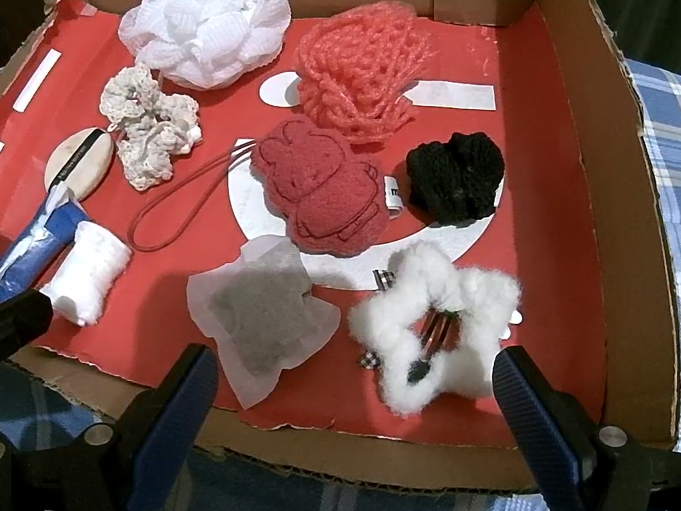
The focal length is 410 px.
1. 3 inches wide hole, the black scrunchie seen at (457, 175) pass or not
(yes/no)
Yes.
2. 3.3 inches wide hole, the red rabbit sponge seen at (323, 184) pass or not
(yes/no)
Yes.
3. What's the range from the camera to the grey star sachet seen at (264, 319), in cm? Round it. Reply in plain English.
The camera sees the grey star sachet seen at (264, 319) at a depth of 15 centimetres.
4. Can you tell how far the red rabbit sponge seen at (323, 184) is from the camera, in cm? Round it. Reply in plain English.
In camera coordinates, the red rabbit sponge seen at (323, 184) has a depth of 16 centimetres.
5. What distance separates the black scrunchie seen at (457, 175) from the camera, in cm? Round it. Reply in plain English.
From the viewpoint of this photo, the black scrunchie seen at (457, 175) is 16 centimetres away.
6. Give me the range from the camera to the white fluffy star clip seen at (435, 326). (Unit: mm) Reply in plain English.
The camera is separated from the white fluffy star clip seen at (435, 326) by 147 millimetres.
